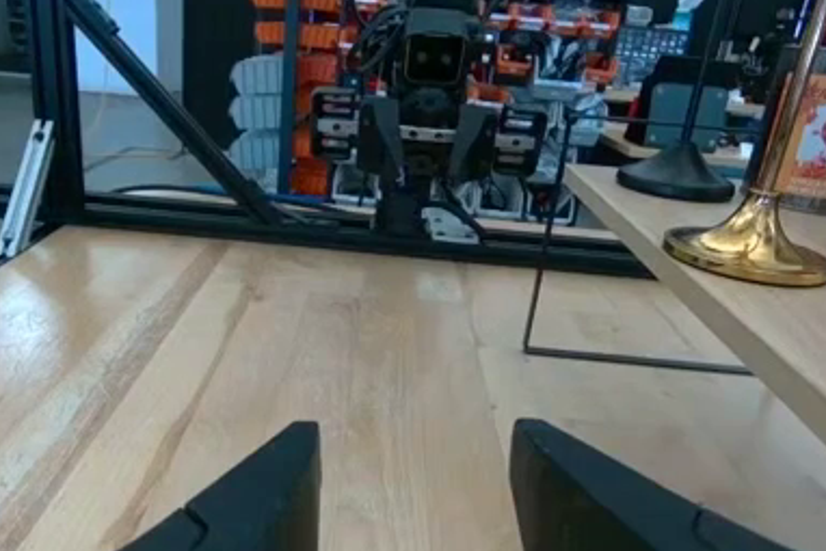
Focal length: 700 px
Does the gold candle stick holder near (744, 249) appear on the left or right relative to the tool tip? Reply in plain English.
In the photo, the gold candle stick holder near (744, 249) is found to the right of the gripper.
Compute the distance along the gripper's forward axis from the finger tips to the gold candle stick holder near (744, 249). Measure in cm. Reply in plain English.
The fingertips would draw even with the gold candle stick holder near (744, 249) after a forward move of 18cm.
